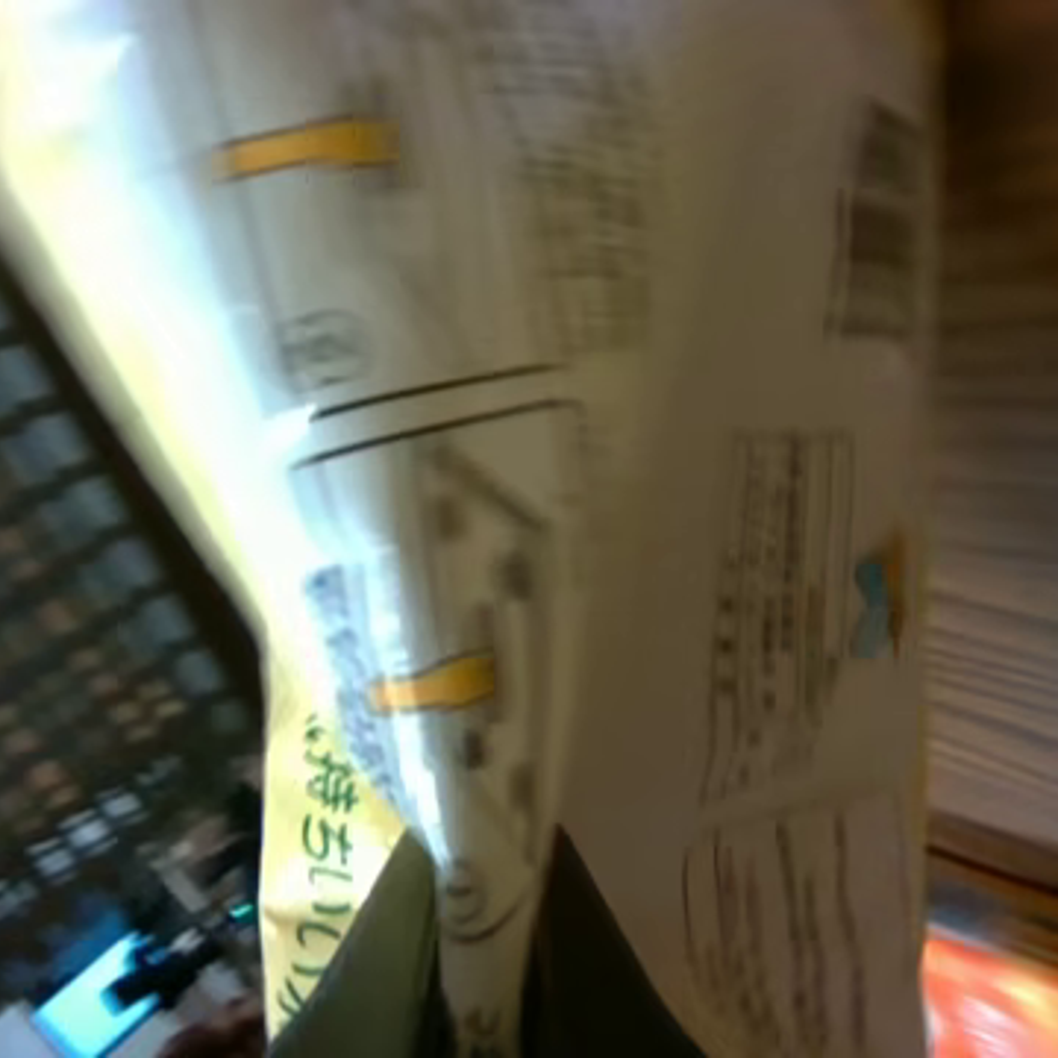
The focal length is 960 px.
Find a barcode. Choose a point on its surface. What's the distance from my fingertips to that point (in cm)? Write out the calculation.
Where the fingertips would meet: at (483, 875), depth ≈ 9.5 cm
Barcode: at (877, 274), depth ≈ 13.1 cm
Forward = object depth − fingertip depth = 13.1 − 9.5 = 3.6 cm
Right of the fingertips ≈ 5.4 cm
Down from the fingertips ≈ -6.9 cm
Straight-line distance = √(forward² + right² + down²) = √(3.6² + 5.4² + (-6.9)²) = 9.5 cm
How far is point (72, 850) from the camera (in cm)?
48.6
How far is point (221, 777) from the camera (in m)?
0.54
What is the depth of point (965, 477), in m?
0.17
